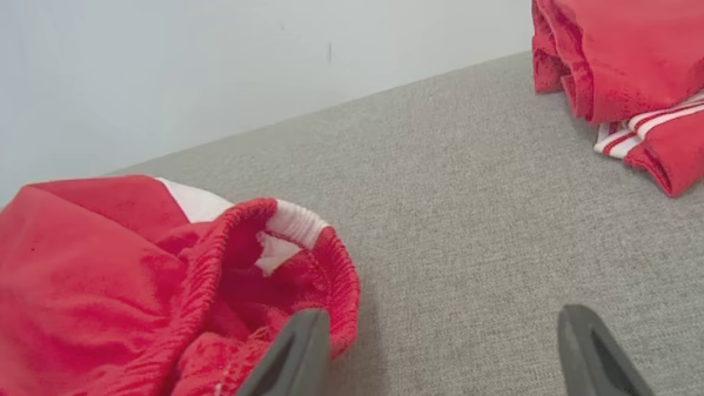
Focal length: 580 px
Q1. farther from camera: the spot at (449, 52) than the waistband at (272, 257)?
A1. yes

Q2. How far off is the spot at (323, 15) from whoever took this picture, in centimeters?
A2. 58.7 cm

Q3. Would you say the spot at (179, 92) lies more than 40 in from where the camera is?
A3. no

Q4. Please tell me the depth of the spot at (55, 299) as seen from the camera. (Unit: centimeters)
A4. 19.2 cm

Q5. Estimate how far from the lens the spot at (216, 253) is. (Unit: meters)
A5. 0.190 m

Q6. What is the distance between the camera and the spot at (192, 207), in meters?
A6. 0.265 m

